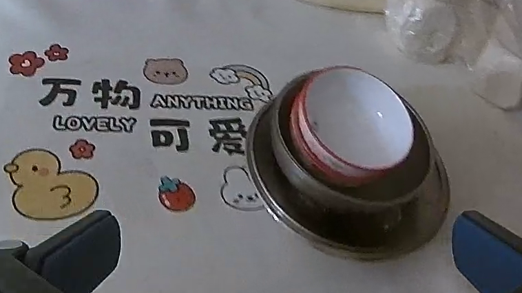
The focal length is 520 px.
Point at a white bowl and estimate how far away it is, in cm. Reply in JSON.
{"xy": [358, 122], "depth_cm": 38.2}
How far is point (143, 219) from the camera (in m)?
0.35
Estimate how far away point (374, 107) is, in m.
0.40
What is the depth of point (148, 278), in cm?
32.4
